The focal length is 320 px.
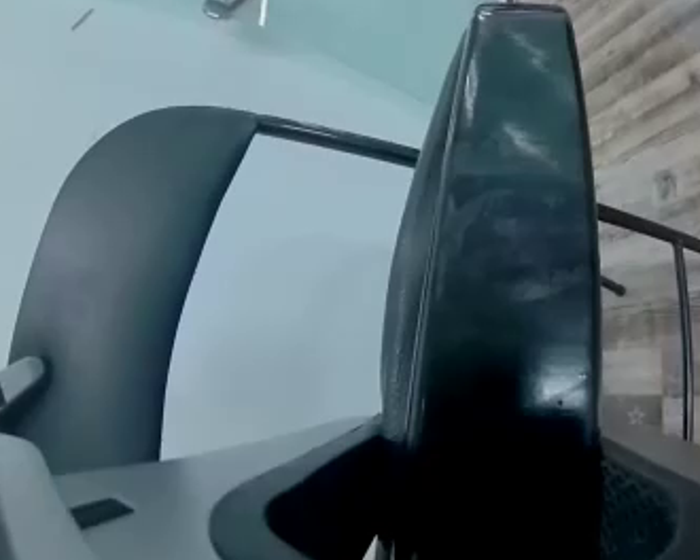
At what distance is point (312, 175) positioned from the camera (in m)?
0.732

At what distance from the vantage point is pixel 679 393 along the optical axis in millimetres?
352

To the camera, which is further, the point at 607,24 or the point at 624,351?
the point at 607,24

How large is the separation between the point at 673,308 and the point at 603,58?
2.858 ft

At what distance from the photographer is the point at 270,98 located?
739mm

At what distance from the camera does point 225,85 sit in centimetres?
71.5

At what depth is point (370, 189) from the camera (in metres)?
0.761

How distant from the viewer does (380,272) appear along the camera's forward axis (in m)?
0.726

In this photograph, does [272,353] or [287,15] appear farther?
[287,15]

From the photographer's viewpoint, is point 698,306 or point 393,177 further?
point 393,177

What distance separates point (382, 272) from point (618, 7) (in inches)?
48.13

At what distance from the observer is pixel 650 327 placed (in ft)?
1.441

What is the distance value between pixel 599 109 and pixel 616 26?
0.361 meters

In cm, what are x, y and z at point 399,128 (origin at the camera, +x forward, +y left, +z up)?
(82.2, -11.6, 41.3)

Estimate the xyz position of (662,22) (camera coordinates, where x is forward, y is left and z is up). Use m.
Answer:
(0.446, -0.802, 0.763)

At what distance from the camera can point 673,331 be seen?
0.389m

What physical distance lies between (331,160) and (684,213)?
80.1cm
